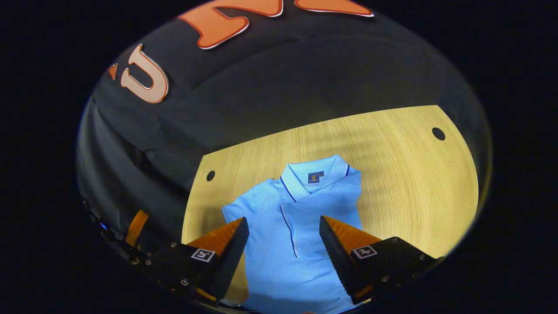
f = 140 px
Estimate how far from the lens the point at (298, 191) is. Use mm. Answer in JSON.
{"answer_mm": 340}
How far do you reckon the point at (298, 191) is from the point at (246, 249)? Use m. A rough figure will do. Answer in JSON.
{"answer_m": 0.23}
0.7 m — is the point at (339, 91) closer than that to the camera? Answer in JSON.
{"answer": true}
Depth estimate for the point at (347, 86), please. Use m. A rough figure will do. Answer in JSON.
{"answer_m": 0.29}
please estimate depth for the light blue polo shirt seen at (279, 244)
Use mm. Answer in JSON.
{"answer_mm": 271}
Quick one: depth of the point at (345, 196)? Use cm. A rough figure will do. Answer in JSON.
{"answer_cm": 27}
